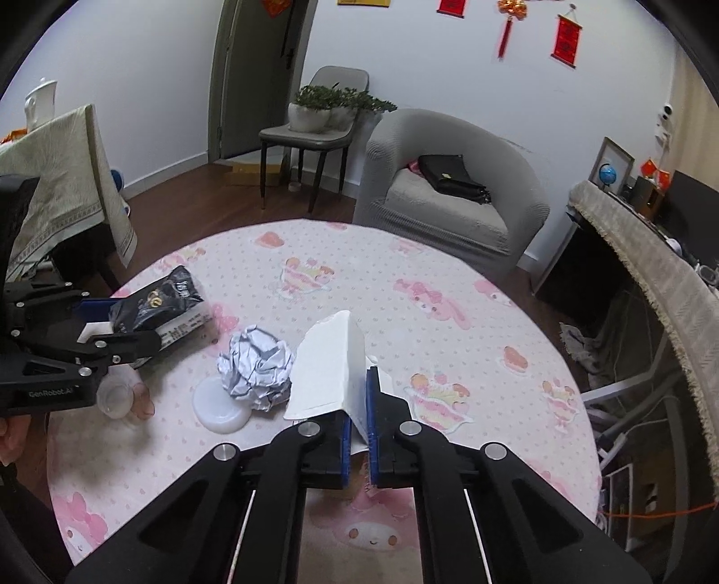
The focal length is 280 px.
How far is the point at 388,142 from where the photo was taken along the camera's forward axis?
797mm

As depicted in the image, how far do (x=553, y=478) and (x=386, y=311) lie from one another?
8.37 inches

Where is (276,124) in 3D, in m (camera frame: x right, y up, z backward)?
(-0.838, 1.818, -2.289)

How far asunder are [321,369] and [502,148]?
137.8 centimetres

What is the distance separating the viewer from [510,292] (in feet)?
4.120

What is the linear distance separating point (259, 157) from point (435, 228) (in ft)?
6.092

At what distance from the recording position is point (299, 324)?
21.7cm

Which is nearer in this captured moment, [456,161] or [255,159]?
[456,161]

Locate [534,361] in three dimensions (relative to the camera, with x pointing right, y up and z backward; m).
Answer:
(0.179, -0.059, -0.234)

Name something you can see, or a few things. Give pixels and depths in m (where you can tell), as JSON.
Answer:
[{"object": "black tissue pack", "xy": [157, 303], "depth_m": 0.153}, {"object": "white carton", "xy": [330, 373], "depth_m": 0.101}, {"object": "white lid", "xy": [218, 409], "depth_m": 0.144}, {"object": "foil ball", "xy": [259, 369], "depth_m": 0.142}, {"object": "worktop", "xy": [450, 270], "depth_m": 0.316}, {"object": "clear cup", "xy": [115, 398]}]

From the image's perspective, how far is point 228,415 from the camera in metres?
0.143

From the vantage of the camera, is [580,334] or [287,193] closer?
[580,334]

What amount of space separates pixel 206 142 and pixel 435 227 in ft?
6.708

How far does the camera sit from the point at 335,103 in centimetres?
107.0

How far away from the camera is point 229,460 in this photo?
0.061 metres

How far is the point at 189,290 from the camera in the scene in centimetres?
17.0

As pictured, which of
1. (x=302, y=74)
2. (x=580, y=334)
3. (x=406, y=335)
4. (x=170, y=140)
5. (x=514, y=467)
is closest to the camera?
(x=514, y=467)

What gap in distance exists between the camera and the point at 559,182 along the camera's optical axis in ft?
3.597
